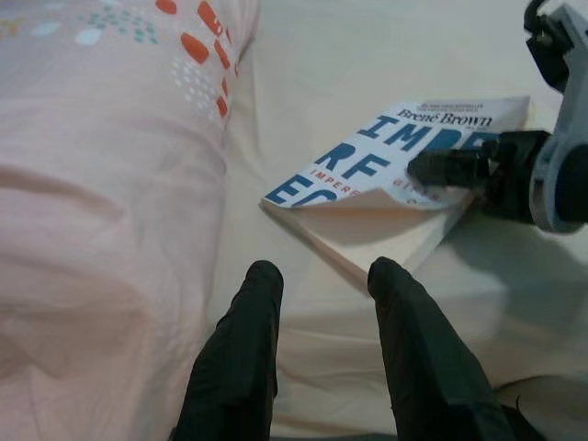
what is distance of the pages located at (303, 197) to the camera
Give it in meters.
0.305 meters
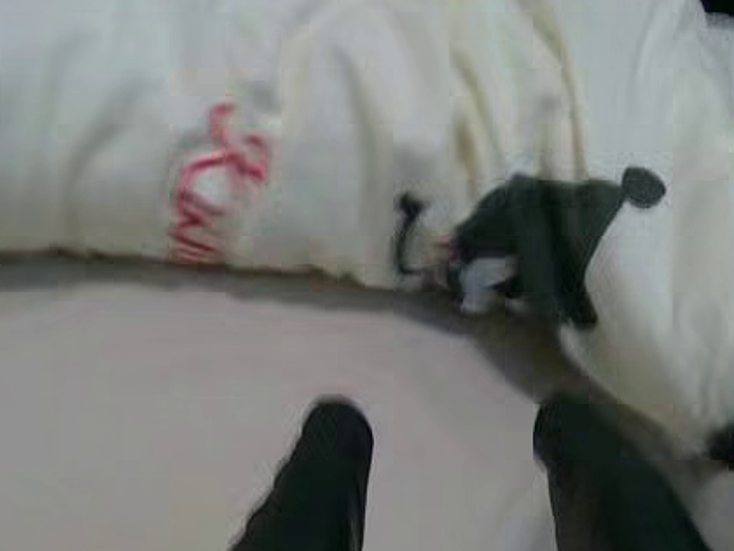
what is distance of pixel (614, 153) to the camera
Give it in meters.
0.295 meters
